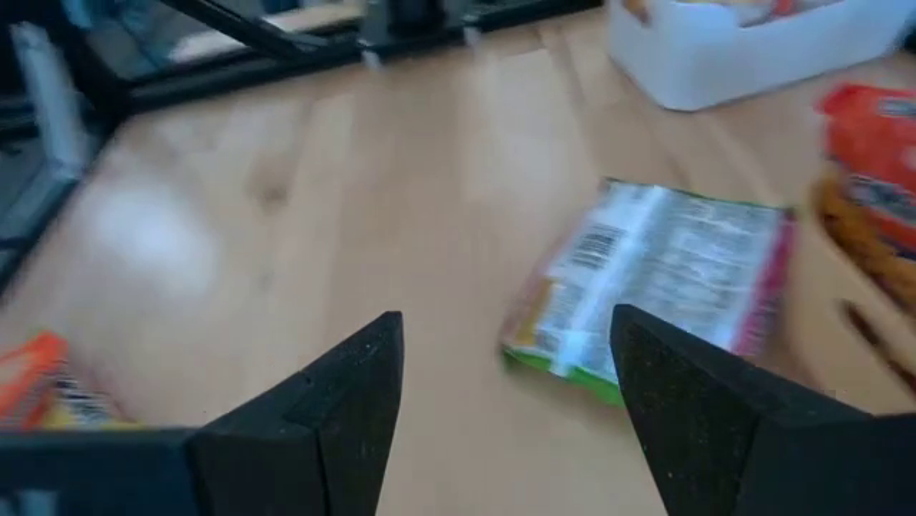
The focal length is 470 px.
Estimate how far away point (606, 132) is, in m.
0.349
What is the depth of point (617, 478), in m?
0.200
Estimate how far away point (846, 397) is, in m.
0.184
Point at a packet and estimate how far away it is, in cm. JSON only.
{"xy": [659, 287], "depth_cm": 21.6}
